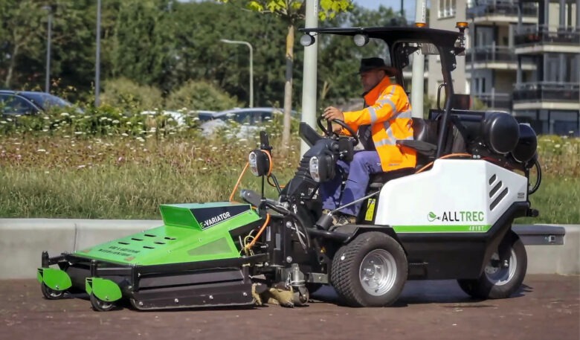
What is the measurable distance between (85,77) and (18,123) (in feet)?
161

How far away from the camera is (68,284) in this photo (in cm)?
870

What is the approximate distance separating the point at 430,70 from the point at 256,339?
53.1 m

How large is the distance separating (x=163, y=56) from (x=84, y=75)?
6.95 meters

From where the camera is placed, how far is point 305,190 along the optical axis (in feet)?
29.5

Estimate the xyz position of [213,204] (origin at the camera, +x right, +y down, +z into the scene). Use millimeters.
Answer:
(-595, 273, 8906)

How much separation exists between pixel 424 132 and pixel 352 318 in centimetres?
196

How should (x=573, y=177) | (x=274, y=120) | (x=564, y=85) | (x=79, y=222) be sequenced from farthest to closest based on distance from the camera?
(x=564, y=85)
(x=274, y=120)
(x=573, y=177)
(x=79, y=222)

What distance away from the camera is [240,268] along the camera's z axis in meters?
8.56

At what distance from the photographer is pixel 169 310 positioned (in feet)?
27.3

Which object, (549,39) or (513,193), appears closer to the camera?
(513,193)

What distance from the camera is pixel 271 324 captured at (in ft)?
26.1

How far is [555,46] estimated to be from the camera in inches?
2657

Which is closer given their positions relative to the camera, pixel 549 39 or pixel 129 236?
pixel 129 236

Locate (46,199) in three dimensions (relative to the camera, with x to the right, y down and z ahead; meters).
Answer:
(-2.52, 0.30, 11.83)

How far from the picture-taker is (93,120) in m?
18.6

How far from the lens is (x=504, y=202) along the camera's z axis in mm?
9500

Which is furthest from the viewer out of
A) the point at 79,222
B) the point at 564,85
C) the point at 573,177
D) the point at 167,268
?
the point at 564,85

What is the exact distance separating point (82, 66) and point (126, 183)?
54.5 meters

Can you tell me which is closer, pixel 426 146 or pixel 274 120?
pixel 426 146

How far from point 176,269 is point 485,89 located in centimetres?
6694

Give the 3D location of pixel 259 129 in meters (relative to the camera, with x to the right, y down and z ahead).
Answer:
(-0.52, -0.71, 19.80)

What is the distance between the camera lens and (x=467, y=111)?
31.6 feet
